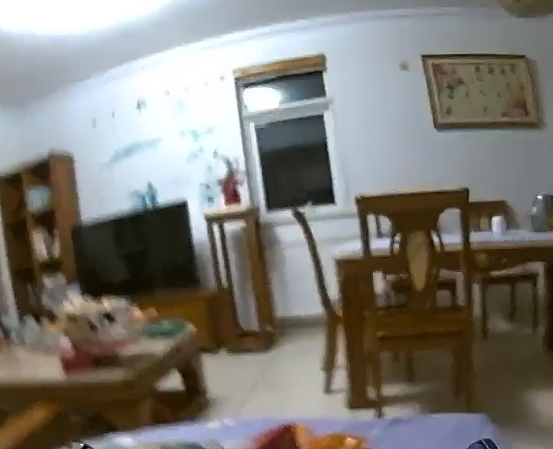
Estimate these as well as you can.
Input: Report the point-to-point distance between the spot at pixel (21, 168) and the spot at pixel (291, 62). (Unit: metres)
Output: 2.69 m
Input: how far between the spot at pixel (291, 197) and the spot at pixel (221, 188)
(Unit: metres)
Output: 0.62 m
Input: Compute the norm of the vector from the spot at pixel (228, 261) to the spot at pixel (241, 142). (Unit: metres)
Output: 1.05 m
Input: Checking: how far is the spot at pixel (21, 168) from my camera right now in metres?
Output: 3.80 m
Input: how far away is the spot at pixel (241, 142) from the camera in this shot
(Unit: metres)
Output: 3.78 m
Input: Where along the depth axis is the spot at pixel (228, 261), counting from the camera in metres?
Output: 3.58 m
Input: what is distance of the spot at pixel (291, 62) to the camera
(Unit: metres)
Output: 3.70 m
